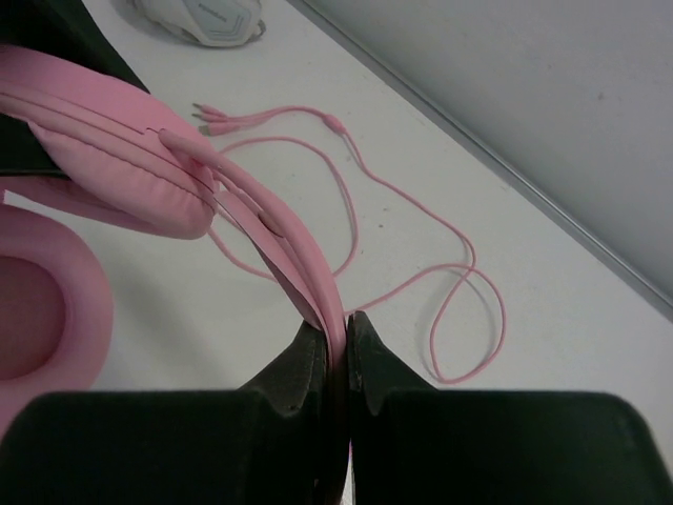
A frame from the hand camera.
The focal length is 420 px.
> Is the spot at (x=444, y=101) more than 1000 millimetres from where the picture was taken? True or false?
false
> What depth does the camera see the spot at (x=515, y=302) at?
about 528 millimetres
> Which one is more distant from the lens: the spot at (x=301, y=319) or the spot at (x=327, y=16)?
the spot at (x=327, y=16)
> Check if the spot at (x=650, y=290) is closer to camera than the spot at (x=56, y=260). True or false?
false
